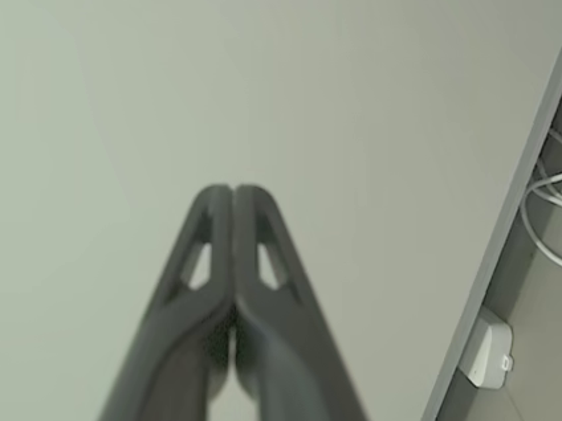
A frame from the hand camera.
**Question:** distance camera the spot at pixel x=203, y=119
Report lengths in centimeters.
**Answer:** 68.6

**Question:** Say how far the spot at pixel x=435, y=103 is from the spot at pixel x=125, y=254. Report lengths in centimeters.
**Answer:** 39.3

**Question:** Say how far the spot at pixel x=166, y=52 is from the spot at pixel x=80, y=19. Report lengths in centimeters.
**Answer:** 9.0

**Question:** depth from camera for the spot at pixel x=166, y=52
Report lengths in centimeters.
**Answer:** 64.3

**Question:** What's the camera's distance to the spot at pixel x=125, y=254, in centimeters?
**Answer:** 75.8

